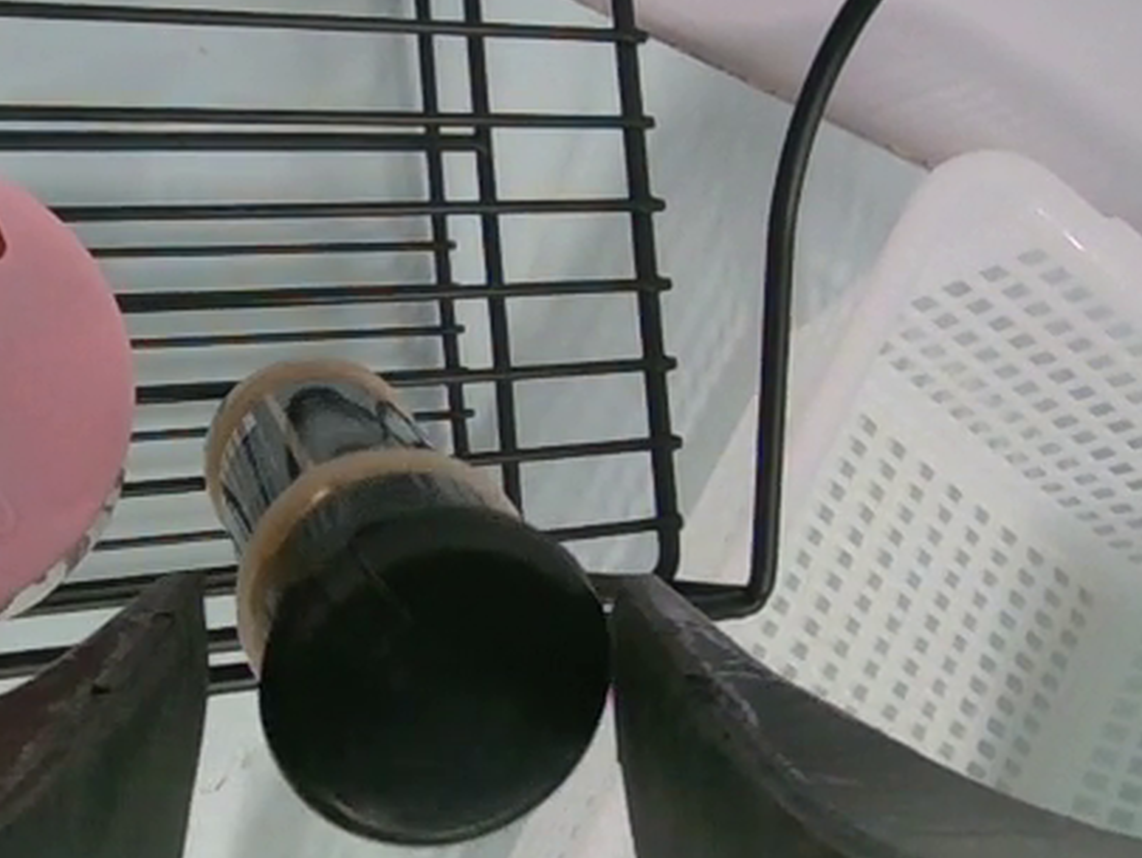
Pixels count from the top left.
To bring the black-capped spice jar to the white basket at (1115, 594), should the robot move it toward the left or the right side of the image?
right
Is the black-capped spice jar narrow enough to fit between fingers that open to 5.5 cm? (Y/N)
Y
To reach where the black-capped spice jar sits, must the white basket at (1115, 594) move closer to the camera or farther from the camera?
closer
